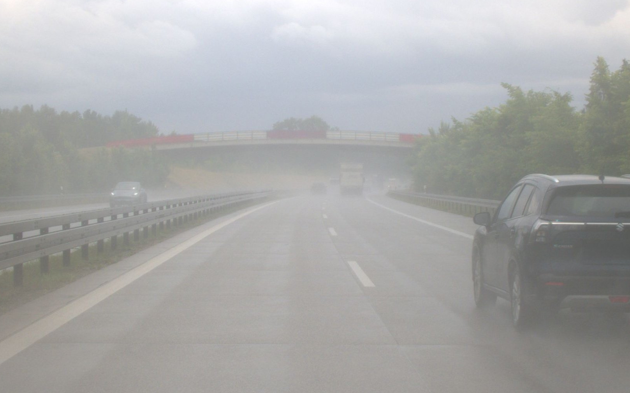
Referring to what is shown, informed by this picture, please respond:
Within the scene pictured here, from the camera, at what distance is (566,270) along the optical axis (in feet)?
36.8

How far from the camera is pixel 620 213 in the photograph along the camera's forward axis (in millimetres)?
11119

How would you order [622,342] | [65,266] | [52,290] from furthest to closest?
[65,266] > [52,290] > [622,342]

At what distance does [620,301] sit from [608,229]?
0.60 metres

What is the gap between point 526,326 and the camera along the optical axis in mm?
11208

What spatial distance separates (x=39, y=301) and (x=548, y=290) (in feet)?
25.7

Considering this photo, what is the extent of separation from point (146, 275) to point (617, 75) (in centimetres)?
2917

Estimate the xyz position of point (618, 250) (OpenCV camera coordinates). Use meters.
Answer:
(2.52, 0.44, 11.10)

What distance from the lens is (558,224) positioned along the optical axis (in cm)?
1109

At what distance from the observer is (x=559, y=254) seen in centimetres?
1106

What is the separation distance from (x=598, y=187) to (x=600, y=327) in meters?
1.18

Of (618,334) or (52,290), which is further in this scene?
(52,290)

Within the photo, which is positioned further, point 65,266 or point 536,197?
point 65,266

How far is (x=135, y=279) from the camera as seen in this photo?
2013 cm

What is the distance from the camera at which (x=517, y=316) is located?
36.3 ft

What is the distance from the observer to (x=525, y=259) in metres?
11.2

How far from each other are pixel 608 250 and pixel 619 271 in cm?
19

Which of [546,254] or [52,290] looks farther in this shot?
[52,290]

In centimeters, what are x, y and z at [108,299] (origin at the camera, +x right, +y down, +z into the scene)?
(-259, 129, 1676)

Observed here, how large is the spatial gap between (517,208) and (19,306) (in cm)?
730

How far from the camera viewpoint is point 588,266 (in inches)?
437

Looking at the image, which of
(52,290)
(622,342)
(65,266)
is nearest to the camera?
(622,342)

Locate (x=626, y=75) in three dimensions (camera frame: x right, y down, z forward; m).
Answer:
(10.84, -4.20, 46.54)
